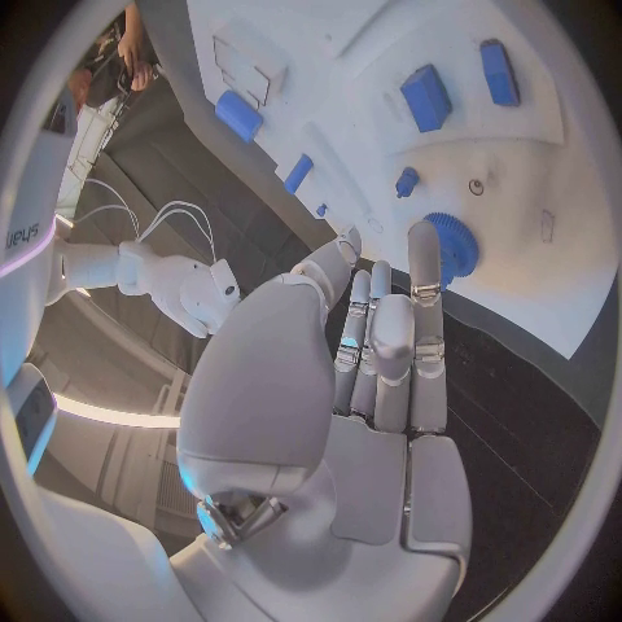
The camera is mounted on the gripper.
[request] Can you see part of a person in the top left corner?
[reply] Yes, a person's hands.
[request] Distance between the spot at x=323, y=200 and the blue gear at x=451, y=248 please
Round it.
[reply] 19 cm.
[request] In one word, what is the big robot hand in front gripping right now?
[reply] Nothing
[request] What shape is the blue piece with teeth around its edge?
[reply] It is round, like a wheel.
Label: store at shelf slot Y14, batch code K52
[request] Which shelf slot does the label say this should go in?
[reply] Shelf slot Y14
